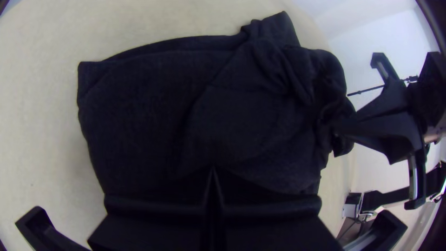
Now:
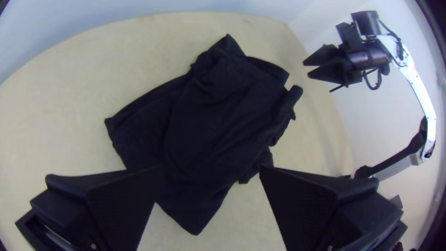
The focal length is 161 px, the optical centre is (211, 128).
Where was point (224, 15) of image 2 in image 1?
out of view
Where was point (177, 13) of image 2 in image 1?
out of view
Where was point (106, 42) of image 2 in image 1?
out of view
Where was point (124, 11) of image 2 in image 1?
out of view
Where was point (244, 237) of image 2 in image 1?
out of view
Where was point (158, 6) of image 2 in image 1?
out of view
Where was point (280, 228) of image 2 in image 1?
on the gripper
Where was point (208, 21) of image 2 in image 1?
out of view
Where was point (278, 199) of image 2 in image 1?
on the gripper
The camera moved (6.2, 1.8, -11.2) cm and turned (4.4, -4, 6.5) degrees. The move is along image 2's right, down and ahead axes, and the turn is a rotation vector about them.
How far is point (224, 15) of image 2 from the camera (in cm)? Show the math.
In image 1: out of view, so can't triangulate
Depth by eye ≈ 37.9 cm
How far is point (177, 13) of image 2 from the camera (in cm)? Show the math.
In image 1: out of view, so can't triangulate
Depth by eye ≈ 31.3 cm
